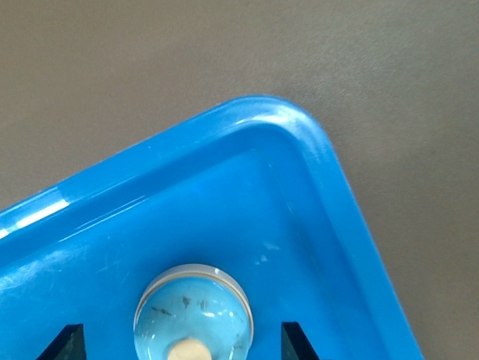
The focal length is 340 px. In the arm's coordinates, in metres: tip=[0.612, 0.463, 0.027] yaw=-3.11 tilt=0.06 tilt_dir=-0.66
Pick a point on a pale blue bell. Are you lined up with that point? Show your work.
Pale blue bell: pixel (194, 327)
Spot straight below the gripper: (182, 329)
Error right in the picture ≈ 0.006 m
Error up in the picture ≈ 0.006 m
Picture right, in the arm's axes = (cos(yaw), sin(yaw)) = (cos(-3.11), sin(-3.11)) = (-1.000, -0.032)
Picture up, in the arm's axes = (-sin(yaw), cos(yaw)) = (0.032, -1.000)
Move = error right · picture right + error up · picture up = 0.006 · (-1.000, -0.032) + 0.006 · (0.032, -1.000) = (-0.006, -0.006) m
Goal = tip + move = (0.612, 0.463) + (-0.006, -0.006) = (0.606, 0.457) m
Distance to move = √((-0.006)² + (-0.006)²) = 0.008 m
Lined up (within 0.02 m)? 0.008 < 0.02, so yes
